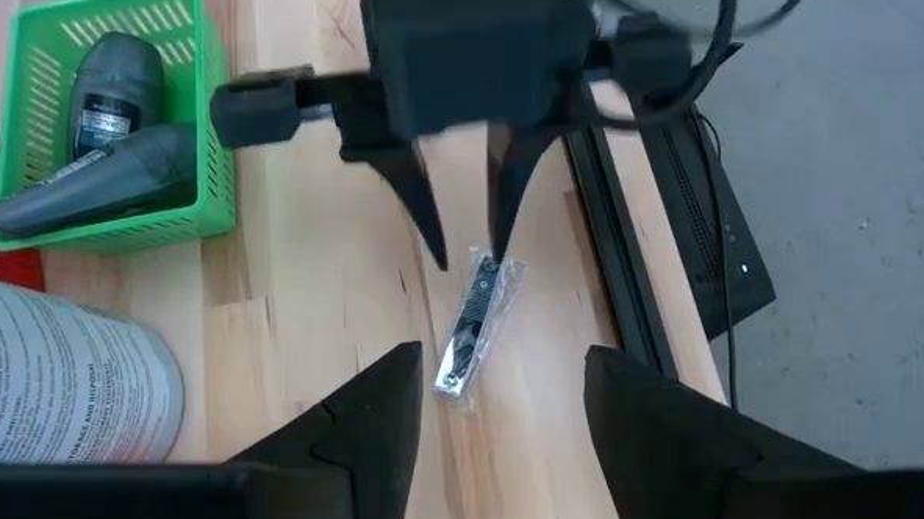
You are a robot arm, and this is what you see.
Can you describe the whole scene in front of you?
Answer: A light wooden work surface holds a small item in a clear plastic bag, with a dark two-fingered gripper above it. On the left are a green plastic basket with dark grey bottles in it, a cylindrical container covered in printed text and a bit of something red. Black equipment and cables are on the right, with a grey floor beyond.
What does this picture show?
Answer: It shows a wooden tabletop seen from above, where dark gripper fingers hover near a small plastic-wrapped item, with containers to the left and black equipment to the right.
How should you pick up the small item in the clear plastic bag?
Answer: Pinch it gently across its narrow width.
How far away from the fingertips is the packet at (471, 329)?
Answer: Right now, the packet at (471, 329) is 16.3 cm from the gripper tips.
